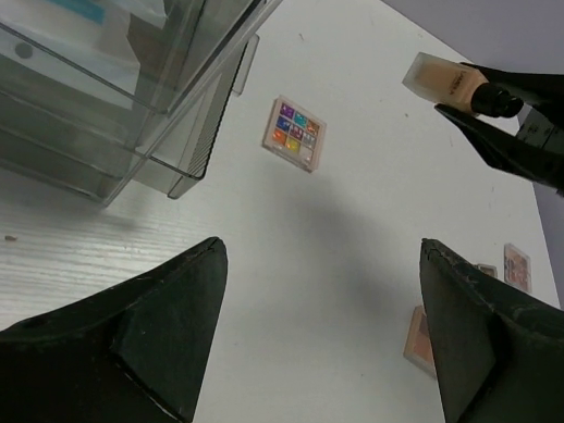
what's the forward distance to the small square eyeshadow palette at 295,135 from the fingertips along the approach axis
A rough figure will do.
~12in
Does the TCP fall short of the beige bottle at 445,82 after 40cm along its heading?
no
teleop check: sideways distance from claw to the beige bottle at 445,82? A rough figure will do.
4in to the right
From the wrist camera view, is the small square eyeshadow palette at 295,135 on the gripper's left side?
yes
